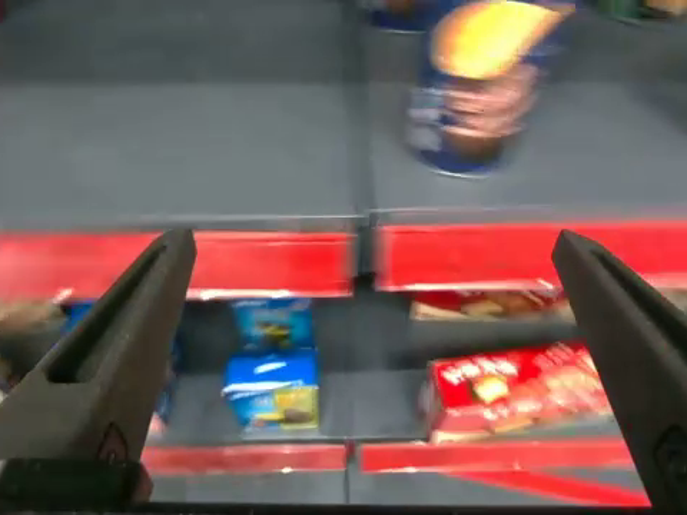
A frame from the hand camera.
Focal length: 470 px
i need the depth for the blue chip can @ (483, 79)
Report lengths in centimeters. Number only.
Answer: 22.6
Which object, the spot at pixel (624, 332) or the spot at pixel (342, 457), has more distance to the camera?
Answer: spot at pixel (342, 457)
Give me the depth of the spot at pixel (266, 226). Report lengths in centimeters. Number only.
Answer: 26.0
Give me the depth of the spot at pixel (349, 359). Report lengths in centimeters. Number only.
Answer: 61.3
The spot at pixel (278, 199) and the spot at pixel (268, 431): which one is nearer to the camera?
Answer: spot at pixel (278, 199)
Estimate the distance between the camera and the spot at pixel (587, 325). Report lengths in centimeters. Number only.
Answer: 10.7
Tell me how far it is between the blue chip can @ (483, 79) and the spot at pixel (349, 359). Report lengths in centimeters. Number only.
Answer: 45.0
